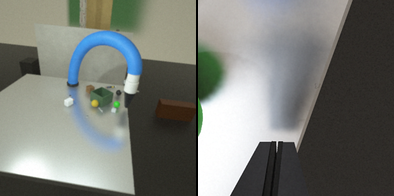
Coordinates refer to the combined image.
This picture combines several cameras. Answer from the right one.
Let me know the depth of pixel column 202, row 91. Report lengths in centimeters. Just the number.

13.7

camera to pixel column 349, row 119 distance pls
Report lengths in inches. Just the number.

46.1

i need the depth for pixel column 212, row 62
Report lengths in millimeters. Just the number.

129

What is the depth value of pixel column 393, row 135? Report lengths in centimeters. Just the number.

120.4

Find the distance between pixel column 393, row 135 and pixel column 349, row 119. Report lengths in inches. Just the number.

8.3

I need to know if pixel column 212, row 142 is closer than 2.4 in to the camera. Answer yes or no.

No.

